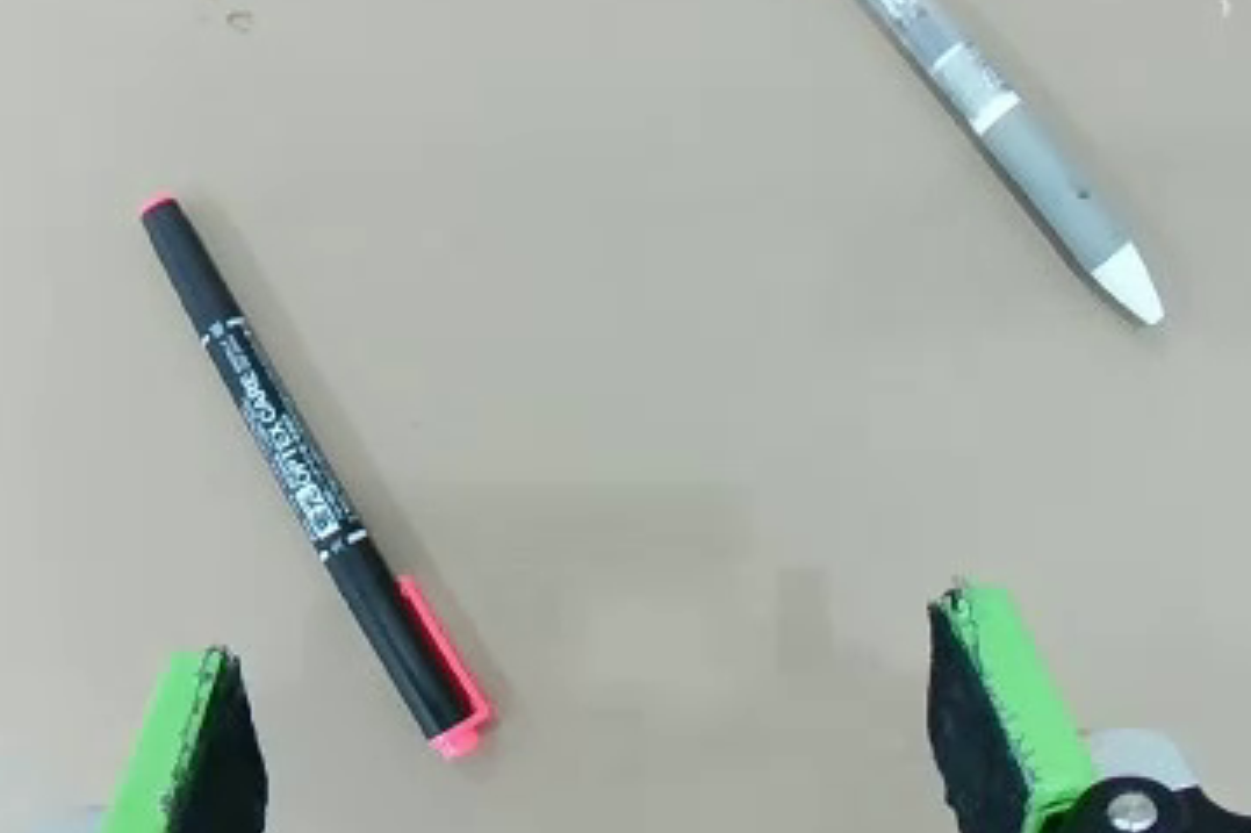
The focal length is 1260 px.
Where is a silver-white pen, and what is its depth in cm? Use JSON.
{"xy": [932, 47], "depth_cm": 23.8}
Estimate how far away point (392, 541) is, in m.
0.253
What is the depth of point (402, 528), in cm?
25.3
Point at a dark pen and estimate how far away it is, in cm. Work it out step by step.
Location: (304, 482)
Opposite edges: (142, 213), (472, 747)
Apparent size = √((472 − 142)² + (747 − 213)²) = 628 px
True size ≈ 13.1 cm
Depth = focal length × true size / apparent size = 1260 × 13.1 / 628 = 26.3 cm
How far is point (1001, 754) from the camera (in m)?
0.112
